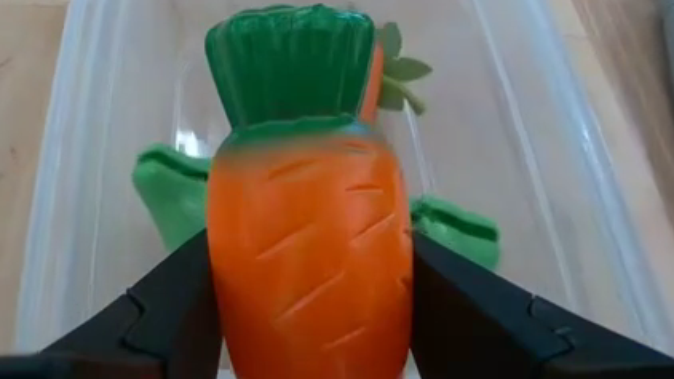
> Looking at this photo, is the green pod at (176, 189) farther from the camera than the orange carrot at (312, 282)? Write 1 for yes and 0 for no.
1
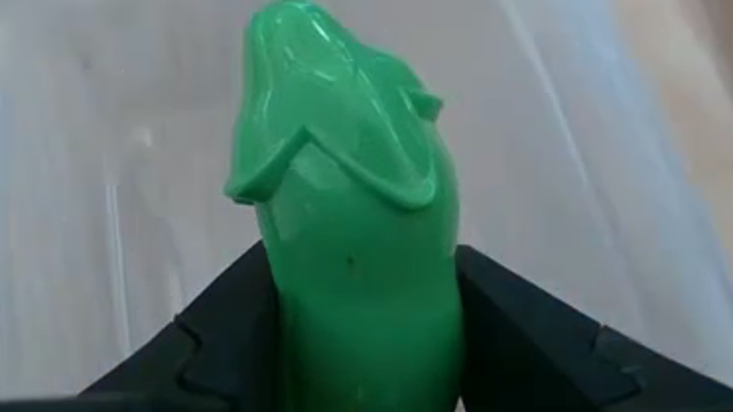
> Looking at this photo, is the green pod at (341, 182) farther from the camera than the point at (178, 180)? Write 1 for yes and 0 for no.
0
